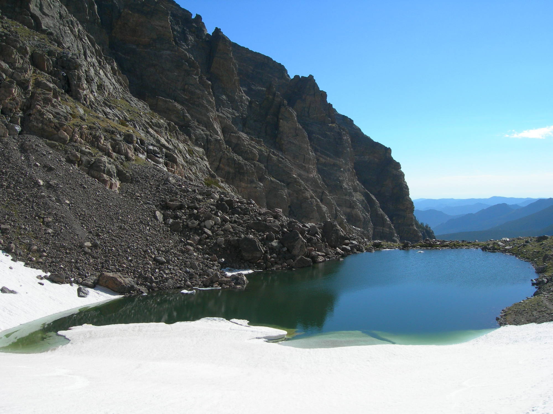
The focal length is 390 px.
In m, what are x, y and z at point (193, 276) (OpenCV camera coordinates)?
(-9.69, 8.12, 45.47)

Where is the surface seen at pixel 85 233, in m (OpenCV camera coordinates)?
(-20.47, 2.88, 41.81)

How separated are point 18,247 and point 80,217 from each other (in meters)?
7.93

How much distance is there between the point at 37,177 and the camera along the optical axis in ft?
143

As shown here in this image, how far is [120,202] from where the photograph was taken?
5016 cm

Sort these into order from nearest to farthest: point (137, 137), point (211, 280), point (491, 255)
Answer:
point (211, 280) → point (137, 137) → point (491, 255)

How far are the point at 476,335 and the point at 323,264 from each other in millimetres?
35983

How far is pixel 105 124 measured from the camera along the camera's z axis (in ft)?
205

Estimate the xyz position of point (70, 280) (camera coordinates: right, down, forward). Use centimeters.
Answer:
(-1922, 687, 3647)

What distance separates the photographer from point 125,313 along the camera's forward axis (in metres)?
34.5

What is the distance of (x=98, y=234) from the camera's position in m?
42.9

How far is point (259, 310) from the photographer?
3841cm

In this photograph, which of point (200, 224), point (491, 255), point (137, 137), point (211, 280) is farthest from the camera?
point (491, 255)

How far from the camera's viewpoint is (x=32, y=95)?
53344mm

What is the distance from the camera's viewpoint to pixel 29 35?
6538cm

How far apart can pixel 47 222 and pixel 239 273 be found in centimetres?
2167

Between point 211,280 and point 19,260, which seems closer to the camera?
point 19,260

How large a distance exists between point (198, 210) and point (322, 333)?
2987 centimetres

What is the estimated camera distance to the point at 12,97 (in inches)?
1987

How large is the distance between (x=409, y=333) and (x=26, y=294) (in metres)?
31.4

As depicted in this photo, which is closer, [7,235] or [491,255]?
[7,235]

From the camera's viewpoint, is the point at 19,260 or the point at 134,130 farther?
the point at 134,130

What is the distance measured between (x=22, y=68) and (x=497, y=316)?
65.8 meters
